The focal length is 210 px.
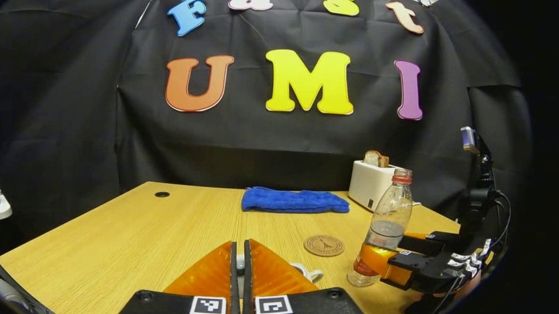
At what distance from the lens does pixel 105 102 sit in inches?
23.08

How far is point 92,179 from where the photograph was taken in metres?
0.54

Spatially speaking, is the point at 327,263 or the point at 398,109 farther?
the point at 398,109

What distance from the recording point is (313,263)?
1.048 ft

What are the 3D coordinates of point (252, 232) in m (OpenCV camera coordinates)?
(-0.056, 0.196, 0.428)

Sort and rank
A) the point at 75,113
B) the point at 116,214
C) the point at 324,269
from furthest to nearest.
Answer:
the point at 75,113 → the point at 116,214 → the point at 324,269

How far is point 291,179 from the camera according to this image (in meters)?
0.76

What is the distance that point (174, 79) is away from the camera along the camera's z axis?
727 millimetres

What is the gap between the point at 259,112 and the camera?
74.4 centimetres

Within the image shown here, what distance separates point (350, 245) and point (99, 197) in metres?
0.93

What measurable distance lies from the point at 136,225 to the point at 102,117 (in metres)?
0.60

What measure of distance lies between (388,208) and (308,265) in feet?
0.62

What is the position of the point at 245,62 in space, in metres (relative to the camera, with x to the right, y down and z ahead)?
(-0.125, -0.445, 0.742)

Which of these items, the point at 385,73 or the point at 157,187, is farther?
the point at 385,73

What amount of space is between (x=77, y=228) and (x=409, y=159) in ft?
3.70

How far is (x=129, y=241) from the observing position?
0.914 ft

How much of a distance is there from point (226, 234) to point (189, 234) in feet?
0.27

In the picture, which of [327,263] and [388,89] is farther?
[388,89]

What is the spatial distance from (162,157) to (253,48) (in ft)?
2.15

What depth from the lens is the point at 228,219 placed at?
0.48 meters

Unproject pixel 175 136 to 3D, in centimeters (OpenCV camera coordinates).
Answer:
(-40.9, -9.7, 72.1)

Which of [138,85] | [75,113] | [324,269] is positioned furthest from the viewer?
[138,85]

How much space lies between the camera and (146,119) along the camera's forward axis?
2.311 feet
